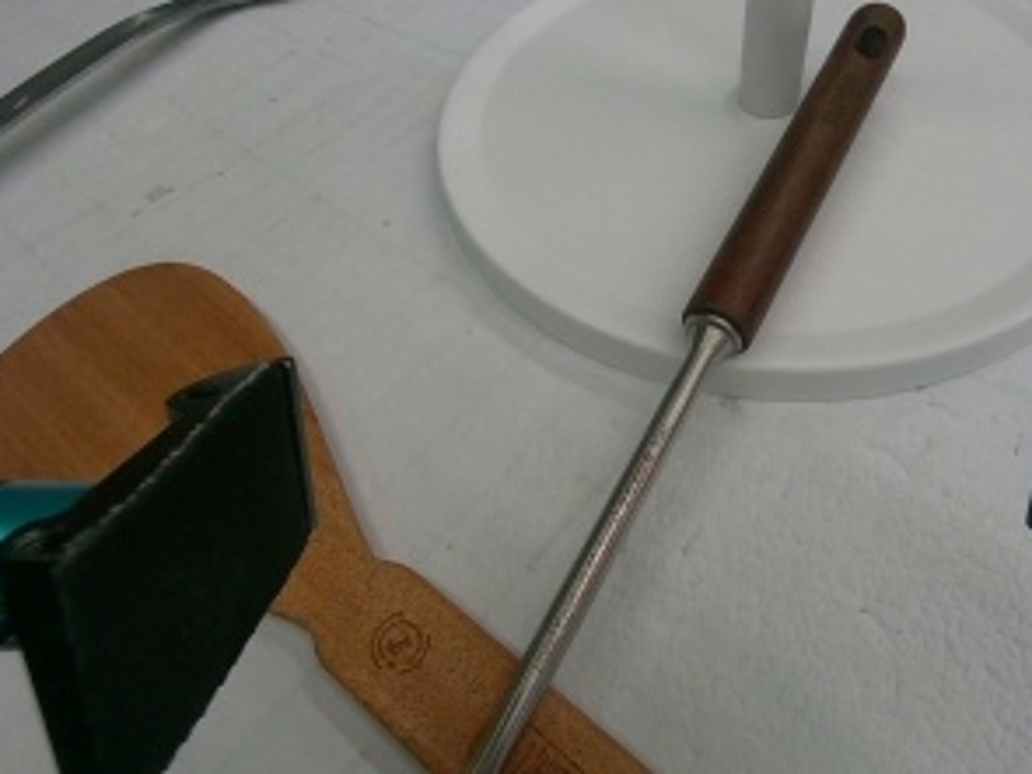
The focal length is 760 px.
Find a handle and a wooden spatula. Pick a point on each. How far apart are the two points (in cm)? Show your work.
Handle: at (739, 281), depth ≈ 17.1 cm
Wooden spatula: at (61, 415), depth ≈ 19.0 cm
Difference across the image ≈ 17.0 cm
Depth difference = 19.0 − 17.1 = 1.9 cm
Total distance = √(difference across the image² + depth difference²) = √(17.0² + 1.9²) = 17.1 cm
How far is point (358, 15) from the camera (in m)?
0.31
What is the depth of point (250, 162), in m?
0.26
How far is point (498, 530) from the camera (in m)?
0.17
